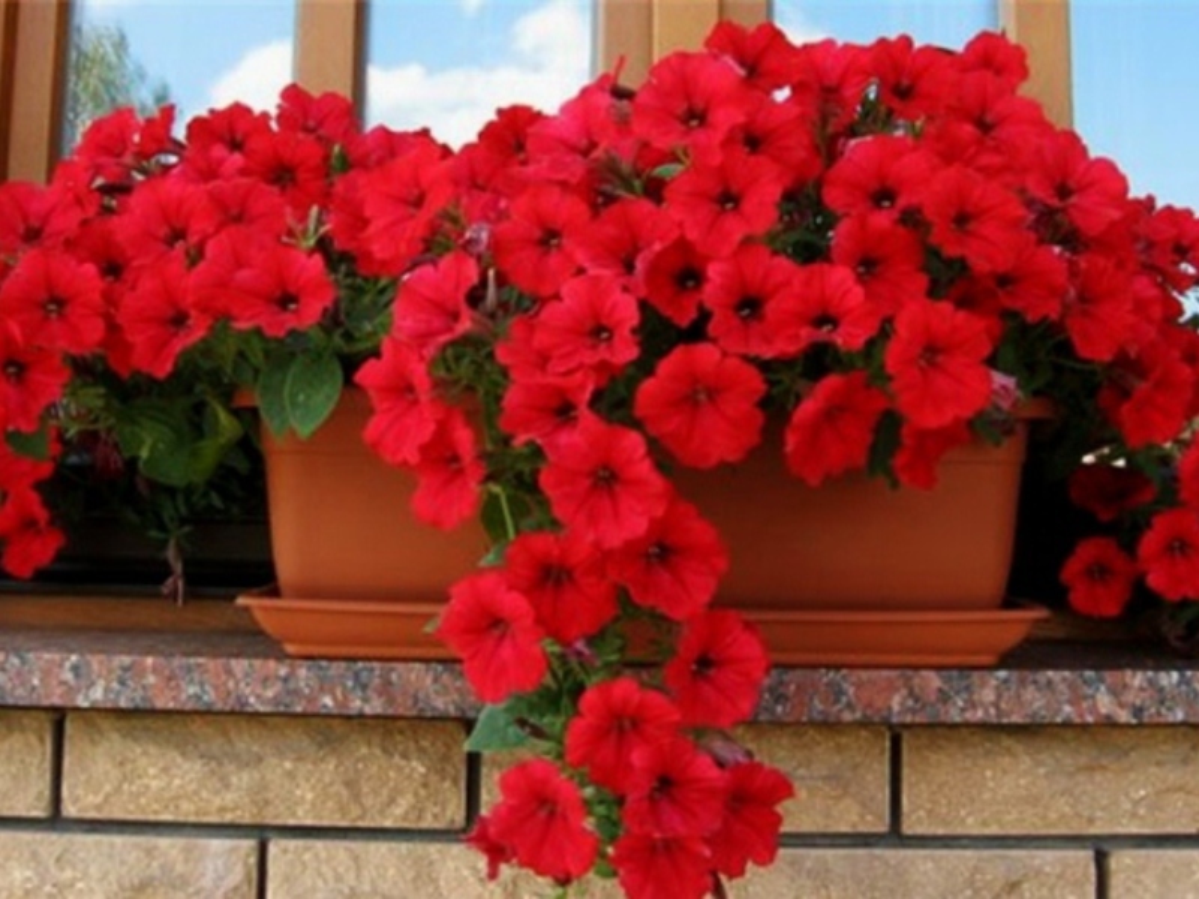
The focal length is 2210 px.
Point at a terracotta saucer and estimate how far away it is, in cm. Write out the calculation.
Position in the image: (892, 637)
Opposite edges: (763, 637), (1048, 616)
Size in the image = √((1048 − 763)² + (637 − 616)²) = 286 px
True size ≈ 17.2 cm
Distance = focal length × true size ÷ size in the image = 2210 × 17.2 ÷ 286 = 132.9 cm
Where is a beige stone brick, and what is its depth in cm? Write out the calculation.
Position in the image: (813, 769)
Opposite edges: (483, 766), (888, 778)
Size in the image = √((888 − 483)² + (778 − 766)²) = 405 px
True size ≈ 24.7 cm
Distance = focal length × true size ÷ size in the image = 2210 × 24.7 ÷ 405 = 134.8 cm
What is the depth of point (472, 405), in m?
1.27
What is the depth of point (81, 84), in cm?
178.3
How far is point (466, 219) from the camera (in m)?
1.31
